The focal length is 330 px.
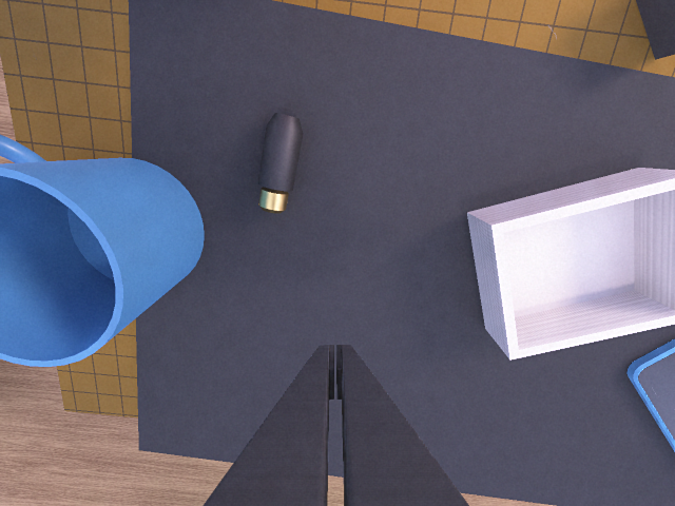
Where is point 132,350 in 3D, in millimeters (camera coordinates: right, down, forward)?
(-145, 69, 235)

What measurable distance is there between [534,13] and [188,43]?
18.1 centimetres

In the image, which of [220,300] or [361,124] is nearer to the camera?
[361,124]

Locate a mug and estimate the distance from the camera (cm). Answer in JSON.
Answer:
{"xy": [70, 261], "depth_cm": 19.8}

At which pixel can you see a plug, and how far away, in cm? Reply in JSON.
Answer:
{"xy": [278, 161], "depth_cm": 17.4}

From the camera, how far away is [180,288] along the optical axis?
0.22m

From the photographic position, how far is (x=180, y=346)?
23.2cm

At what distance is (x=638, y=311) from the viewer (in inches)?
7.62

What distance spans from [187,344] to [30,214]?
0.12m

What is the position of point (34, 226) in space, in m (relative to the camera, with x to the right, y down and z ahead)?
(-0.163, -0.014, 0.178)

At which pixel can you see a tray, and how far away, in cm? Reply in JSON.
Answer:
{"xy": [578, 263], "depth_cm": 20.7}

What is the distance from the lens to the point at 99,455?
1.17 m

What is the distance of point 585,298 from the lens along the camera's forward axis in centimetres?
21.5

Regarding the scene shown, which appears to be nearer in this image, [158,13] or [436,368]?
[158,13]

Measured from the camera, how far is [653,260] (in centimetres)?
19.3

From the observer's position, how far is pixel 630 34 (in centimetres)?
17.3

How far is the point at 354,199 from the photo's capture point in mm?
200

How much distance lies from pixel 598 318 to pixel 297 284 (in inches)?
7.20

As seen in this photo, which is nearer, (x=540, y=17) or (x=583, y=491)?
(x=540, y=17)

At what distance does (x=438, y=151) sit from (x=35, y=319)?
226 mm
